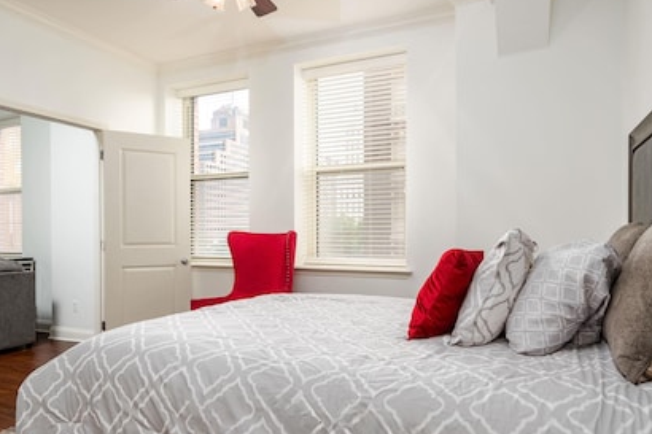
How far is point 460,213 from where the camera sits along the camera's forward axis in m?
3.21

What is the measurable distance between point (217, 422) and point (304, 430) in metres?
0.26

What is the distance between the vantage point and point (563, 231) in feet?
9.53

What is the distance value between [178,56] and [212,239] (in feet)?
5.89

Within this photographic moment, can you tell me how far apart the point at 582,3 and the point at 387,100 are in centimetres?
150

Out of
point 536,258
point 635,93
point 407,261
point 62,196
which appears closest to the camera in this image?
point 536,258

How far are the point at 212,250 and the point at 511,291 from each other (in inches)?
146

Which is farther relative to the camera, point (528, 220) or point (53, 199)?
point (53, 199)

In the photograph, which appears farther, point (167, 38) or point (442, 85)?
point (167, 38)

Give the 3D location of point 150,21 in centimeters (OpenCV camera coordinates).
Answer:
(-141, -156, 384)

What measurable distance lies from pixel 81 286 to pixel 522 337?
469 centimetres

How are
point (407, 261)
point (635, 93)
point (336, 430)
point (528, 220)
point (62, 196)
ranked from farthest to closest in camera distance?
point (62, 196)
point (407, 261)
point (528, 220)
point (635, 93)
point (336, 430)

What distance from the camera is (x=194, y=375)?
1332mm

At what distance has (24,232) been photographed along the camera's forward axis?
5.57 metres

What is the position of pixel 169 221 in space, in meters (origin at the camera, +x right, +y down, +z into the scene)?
(-1.48, 0.05, 4.45)

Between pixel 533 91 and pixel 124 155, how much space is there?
11.2 feet

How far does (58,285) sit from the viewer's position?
505cm

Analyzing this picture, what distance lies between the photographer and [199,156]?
4.84 m

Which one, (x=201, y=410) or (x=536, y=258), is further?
(x=536, y=258)

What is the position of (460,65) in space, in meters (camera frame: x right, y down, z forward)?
(0.94, -1.05, 3.26)

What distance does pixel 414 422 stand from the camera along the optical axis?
103cm

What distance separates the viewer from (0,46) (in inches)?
137

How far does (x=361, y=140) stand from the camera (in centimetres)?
395
